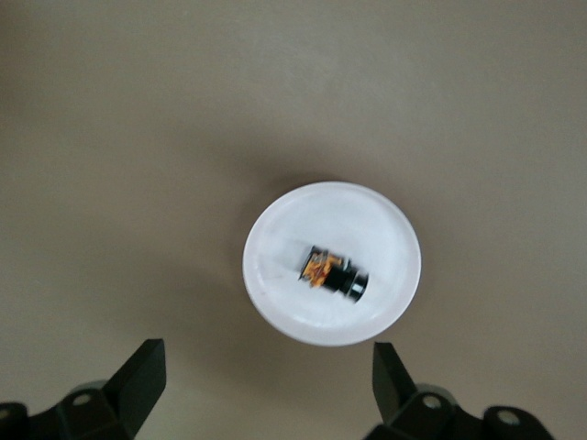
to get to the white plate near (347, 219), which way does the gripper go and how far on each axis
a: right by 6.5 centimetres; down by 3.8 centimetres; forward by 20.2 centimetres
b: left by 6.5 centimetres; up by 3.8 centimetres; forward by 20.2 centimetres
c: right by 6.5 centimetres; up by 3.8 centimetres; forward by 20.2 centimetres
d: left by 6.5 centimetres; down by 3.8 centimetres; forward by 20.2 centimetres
c
